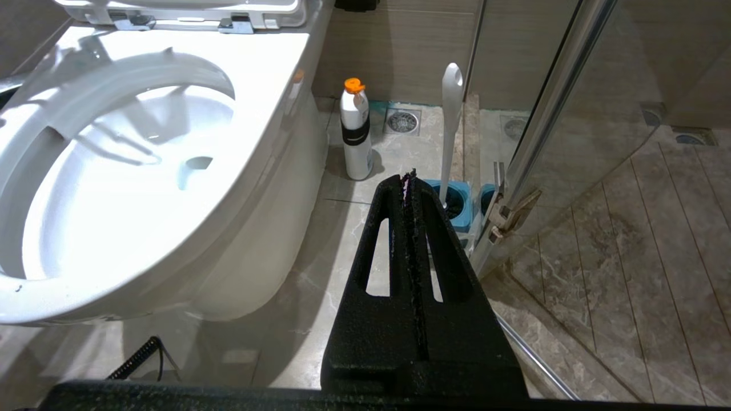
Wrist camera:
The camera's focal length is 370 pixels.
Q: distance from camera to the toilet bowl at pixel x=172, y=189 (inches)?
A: 23.8 inches.
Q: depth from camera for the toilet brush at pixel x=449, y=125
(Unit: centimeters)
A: 48.3 centimeters.
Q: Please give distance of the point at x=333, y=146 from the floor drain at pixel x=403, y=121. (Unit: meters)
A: 0.196 meters.
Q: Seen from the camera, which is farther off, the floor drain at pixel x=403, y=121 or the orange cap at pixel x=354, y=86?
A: The floor drain.
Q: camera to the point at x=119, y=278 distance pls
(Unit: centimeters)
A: 33.3 centimeters.
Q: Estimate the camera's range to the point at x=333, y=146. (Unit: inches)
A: 34.8 inches.
